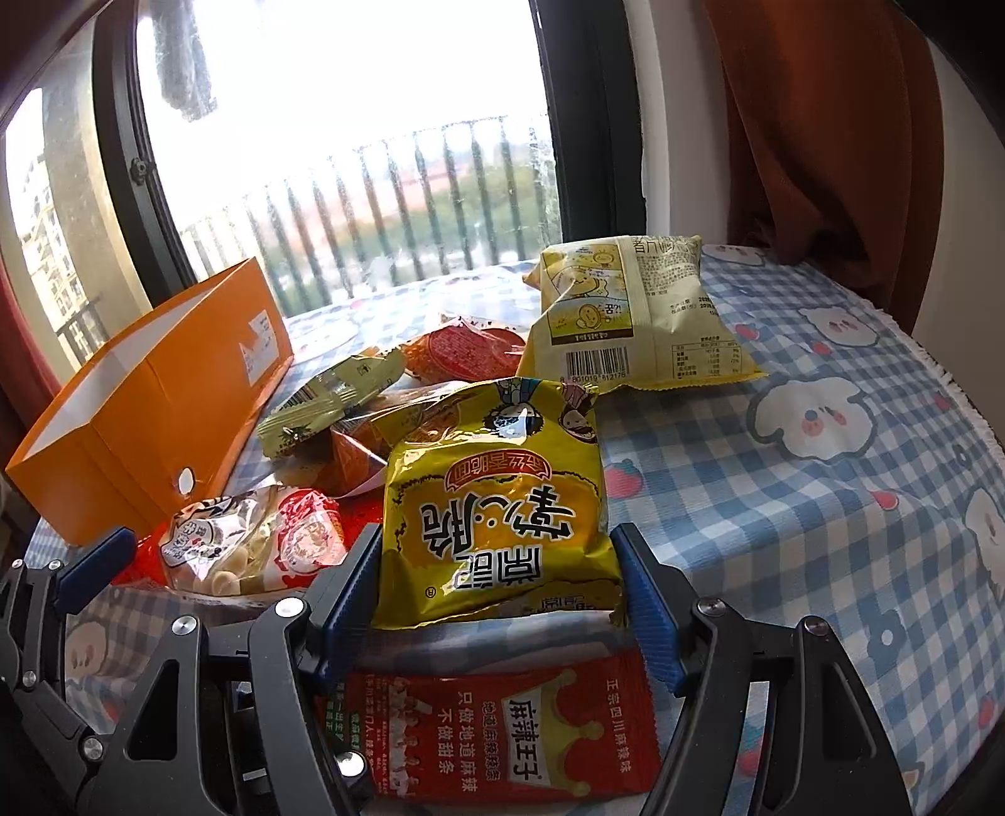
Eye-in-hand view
how wide the yellow bag seen at (494,499) is in centimeters? Number only. 6.7
Which object, the barred railing seen at (455,196) or the red spicy snack packet seen at (573,732), has more distance to the camera? barred railing
Report the depth value at the yellow bag seen at (494,499). (in centimeters) Number only. 11.1
